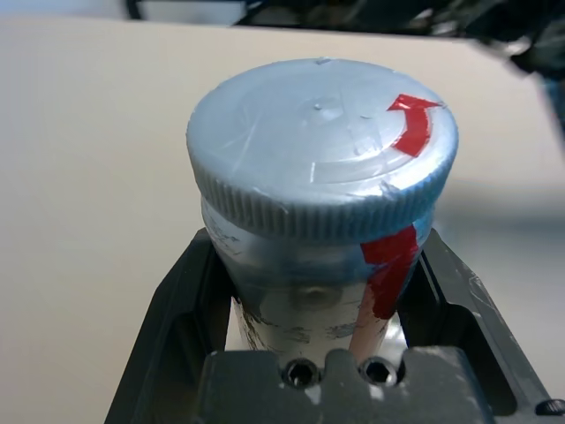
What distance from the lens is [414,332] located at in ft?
0.294

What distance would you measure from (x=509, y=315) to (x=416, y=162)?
0.254 m

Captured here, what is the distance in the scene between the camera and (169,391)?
73 mm

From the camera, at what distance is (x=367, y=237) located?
0.209ft

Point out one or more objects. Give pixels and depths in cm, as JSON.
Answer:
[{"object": "cap", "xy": [322, 150], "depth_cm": 6.6}]

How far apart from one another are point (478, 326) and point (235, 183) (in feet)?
0.185

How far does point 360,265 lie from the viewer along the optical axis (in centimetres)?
6.9

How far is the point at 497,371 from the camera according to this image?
0.209ft

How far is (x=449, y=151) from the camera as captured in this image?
6.8 centimetres

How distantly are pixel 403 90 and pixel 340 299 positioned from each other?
5.0 centimetres

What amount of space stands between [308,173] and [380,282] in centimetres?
3.1

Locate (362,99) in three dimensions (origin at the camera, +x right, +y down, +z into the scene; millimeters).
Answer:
(17, -25, 77)

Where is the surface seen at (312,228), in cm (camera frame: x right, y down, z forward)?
(0.5, 0.3, 6.2)

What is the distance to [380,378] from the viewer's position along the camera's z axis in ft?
0.203

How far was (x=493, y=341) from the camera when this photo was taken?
67mm
